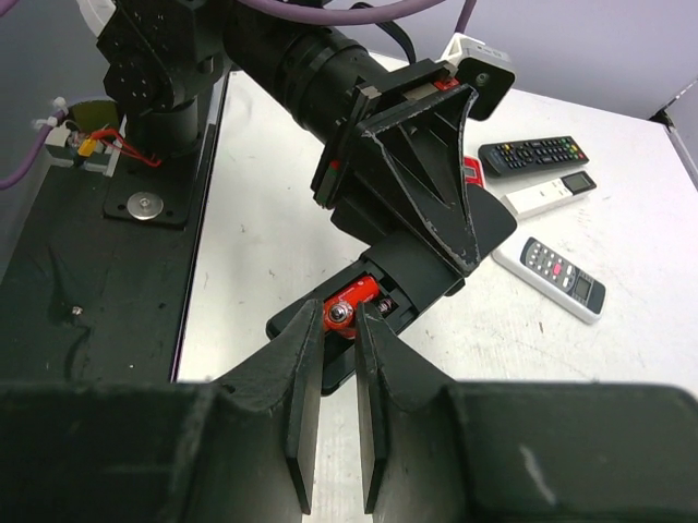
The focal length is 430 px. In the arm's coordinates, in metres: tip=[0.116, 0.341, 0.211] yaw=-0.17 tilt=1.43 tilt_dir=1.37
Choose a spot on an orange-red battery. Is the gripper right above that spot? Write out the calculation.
Orange-red battery: at (340, 307)
Spot straight below the gripper: (268, 428)
Offset right in the picture ≈ 0.005 m
Offset up in the picture ≈ 0.011 m
Picture right, in the arm's axes = (cos(yaw), sin(yaw)) = (cos(-0.17), sin(-0.17)) = (0.986, -0.169)
Picture up, in the arm's axes = (-sin(yaw), cos(yaw)) = (0.169, 0.986)
Move = offset right · picture right + offset up · picture up = 0.005 · (0.986, -0.169) + 0.011 · (0.169, 0.986) = (0.007, 0.010) m
Goal = tip + move = (0.116, 0.341) + (0.007, 0.010) = (0.123, 0.351) m
Distance to move = √(0.007² + 0.010²) = 0.012 m
Lined up (within 0.02 m)? 0.012 < 0.02, so yes
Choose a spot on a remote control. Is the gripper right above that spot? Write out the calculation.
Remote control: at (505, 158)
Spot straight below the gripper: (268, 428)
Offset right in the picture ≈ 0.253 m
Offset up in the picture ≈ 0.321 m
Picture right, in the arm's axes = (cos(yaw), sin(yaw)) = (cos(-0.17), sin(-0.17)) = (0.986, -0.169)
Picture up, in the arm's axes = (-sin(yaw), cos(yaw)) = (0.169, 0.986)
Move = offset right · picture right + offset up · picture up = 0.253 · (0.986, -0.169) + 0.321 · (0.169, 0.986) = (0.304, 0.274) m
Goal = tip + move = (0.116, 0.341) + (0.304, 0.274) = (0.420, 0.615) m
Distance to move = √(0.304² + 0.274²) = 0.409 m
Lined up (within 0.02 m)? 0.409 ≥ 0.02, so no
